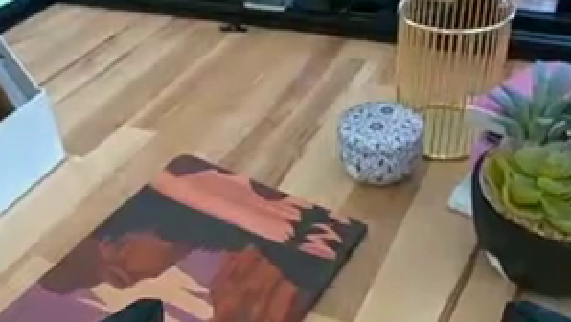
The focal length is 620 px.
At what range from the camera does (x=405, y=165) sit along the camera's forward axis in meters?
0.46

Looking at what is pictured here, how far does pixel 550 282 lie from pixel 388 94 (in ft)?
0.93

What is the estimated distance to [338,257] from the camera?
40.9cm

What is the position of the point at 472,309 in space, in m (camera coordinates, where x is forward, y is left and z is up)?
(0.371, -0.112, -0.090)

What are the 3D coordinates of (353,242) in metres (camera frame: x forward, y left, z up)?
(0.422, -0.046, -0.056)

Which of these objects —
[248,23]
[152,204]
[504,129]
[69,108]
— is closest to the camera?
[504,129]

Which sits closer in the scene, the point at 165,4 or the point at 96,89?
the point at 96,89

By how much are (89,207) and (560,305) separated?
1.098 ft

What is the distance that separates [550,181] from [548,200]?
10 millimetres

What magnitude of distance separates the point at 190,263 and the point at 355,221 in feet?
0.39

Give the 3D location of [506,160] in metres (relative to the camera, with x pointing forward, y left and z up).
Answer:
(0.350, -0.122, 0.000)

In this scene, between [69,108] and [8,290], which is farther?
[69,108]

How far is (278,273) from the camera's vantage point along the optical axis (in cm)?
39.9

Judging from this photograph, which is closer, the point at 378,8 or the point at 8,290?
the point at 8,290

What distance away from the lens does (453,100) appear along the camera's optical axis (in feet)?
1.68

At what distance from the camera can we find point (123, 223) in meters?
0.45

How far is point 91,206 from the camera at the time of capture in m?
0.47

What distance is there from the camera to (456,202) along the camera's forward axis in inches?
17.70

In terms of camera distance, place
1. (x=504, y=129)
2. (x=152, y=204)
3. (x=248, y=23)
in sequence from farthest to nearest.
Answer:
(x=248, y=23)
(x=152, y=204)
(x=504, y=129)

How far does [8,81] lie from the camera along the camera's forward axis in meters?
0.48

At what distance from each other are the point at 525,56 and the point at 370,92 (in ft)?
0.53

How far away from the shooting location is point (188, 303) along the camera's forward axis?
380mm

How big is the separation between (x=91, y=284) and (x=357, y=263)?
0.18 metres
